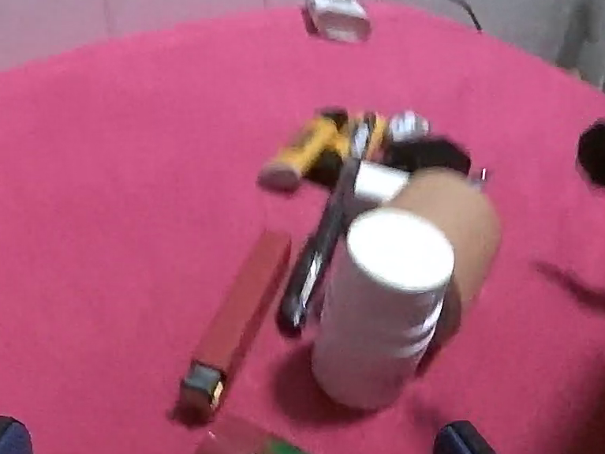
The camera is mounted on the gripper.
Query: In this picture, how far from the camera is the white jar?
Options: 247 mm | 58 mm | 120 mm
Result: 120 mm
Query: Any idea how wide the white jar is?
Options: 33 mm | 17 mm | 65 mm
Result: 33 mm
